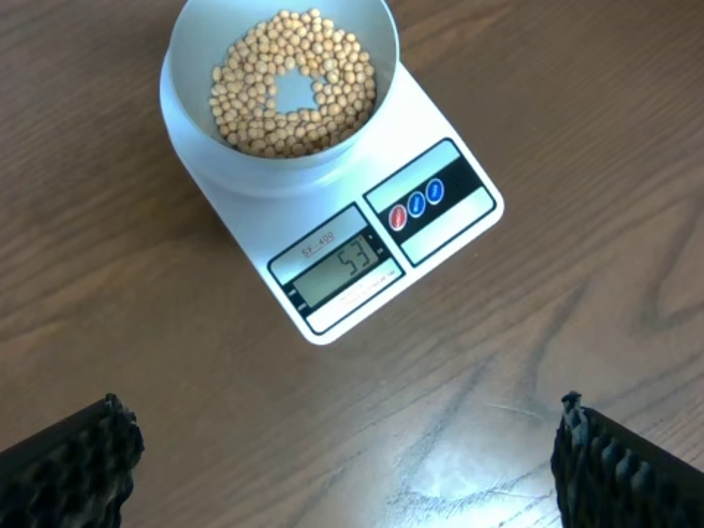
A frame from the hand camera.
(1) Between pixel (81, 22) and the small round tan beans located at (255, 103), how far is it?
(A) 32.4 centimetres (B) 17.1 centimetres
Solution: B
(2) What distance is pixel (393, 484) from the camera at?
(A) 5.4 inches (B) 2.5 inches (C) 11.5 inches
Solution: C
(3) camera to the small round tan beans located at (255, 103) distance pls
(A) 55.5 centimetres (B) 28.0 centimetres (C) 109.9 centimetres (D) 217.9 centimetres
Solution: B
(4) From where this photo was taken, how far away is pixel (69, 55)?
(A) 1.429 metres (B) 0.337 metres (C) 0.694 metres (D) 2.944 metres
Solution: B
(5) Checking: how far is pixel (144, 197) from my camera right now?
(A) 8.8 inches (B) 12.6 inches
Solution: B
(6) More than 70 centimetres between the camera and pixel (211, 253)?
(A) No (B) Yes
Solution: A
